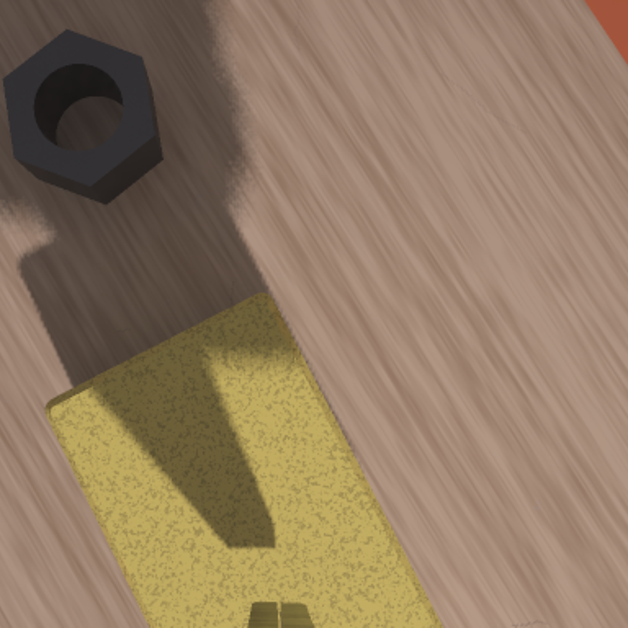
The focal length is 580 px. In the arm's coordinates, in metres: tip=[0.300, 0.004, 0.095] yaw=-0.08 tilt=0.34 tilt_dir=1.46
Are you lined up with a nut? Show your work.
Nut: pixel (67, 84)
Spot straight below the gripper: (274, 589)
Offset right in the picture ≈ -0.061 m
Offset up in the picture ≈ 0.132 m
Picture right, in the arm's axes = (cos(yaw), sin(yaw)) = (cos(-0.08), sin(-0.08)) = (0.997, -0.080)
Picture up, in the arm's axes = (-sin(yaw), cos(yaw)) = (0.080, 0.997)
Move = offset right · picture right + offset up · picture up = -0.061 · (0.997, -0.080) + 0.132 · (0.080, 0.997) = (-0.050, 0.136) m
Goal = tip + move = (0.300, 0.004) + (-0.050, 0.136) = (0.250, 0.140) m
Length of the move = √((-0.050)² + 0.136²) = 0.145 m
Lined up (within 0.02 m)? 0.145 ≥ 0.02, so no
